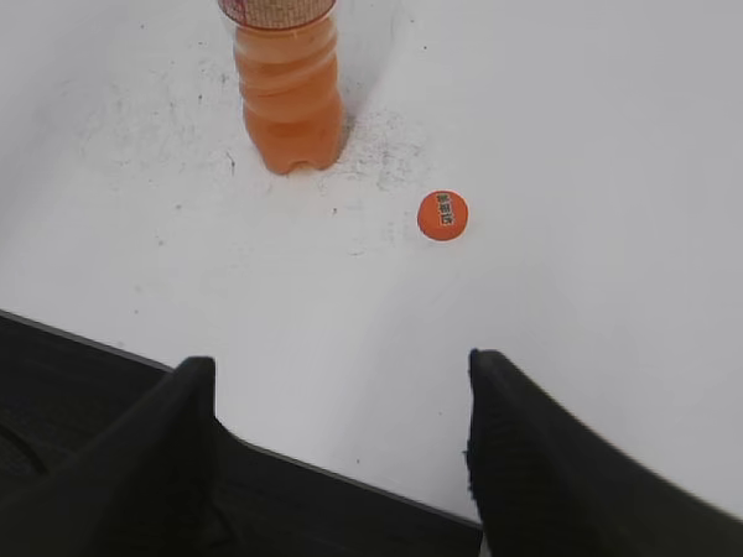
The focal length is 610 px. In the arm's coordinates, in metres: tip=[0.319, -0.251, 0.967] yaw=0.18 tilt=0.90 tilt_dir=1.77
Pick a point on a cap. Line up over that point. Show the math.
Cap: pixel (442, 213)
Spot straight below the gripper: (350, 517)
Offset right in the picture ≈ 0.056 m
Offset up in the picture ≈ 0.157 m
Picture right, in the arm's axes = (cos(yaw), sin(yaw)) = (cos(0.18), sin(0.18)) = (0.984, 0.179)
Picture up, in the arm's axes = (-sin(yaw), cos(yaw)) = (-0.179, 0.984)
Move = offset right × picture right + offset up × picture up = 0.056 × (0.984, 0.179) + 0.157 × (-0.179, 0.984) = (0.027, 0.165) m
New position = tip + move = (0.319, -0.251) + (0.027, 0.165) = (0.346, -0.086) m
Length of the move = √(0.027² + 0.165²) = 0.167 m
Lined up to begin with (within 0.02 m)? 0.167 ≥ 0.02, so no
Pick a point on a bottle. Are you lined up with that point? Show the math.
Bottle: pixel (287, 87)
Spot straight below the gripper: (350, 517)
Offset right in the picture ≈ -0.029 m
Offset up in the picture ≈ 0.195 m
Picture right, in the arm's axes = (cos(yaw), sin(yaw)) = (cos(0.18), sin(0.18)) = (0.984, 0.179)
Picture up, in the arm's axes = (-sin(yaw), cos(yaw)) = (-0.179, 0.984)
Move = offset right × picture right + offset up × picture up = -0.029 × (0.984, 0.179) + 0.195 × (-0.179, 0.984) = (-0.063, 0.187) m
New position = tip + move = (0.319, -0.251) + (-0.063, 0.187) = (0.256, -0.064) m
Length of the move = √((-0.063)² + 0.187²) = 0.197 m
Lined up (within 0.02 m)? 0.197 ≥ 0.02, so no
